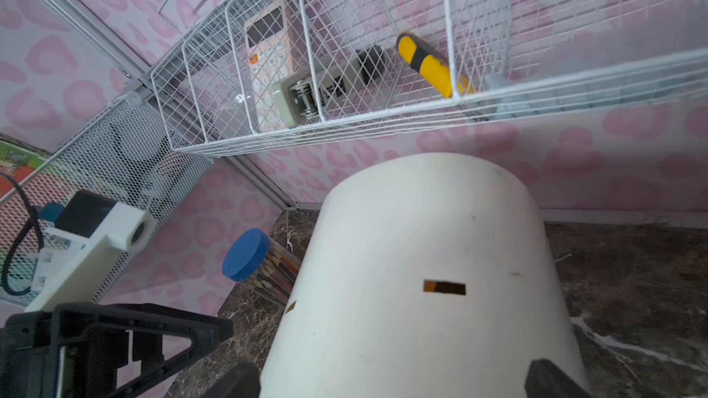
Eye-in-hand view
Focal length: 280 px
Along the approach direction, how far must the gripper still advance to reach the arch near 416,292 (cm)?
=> 5.6 cm
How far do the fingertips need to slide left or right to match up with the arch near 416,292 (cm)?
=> right 1.4 cm
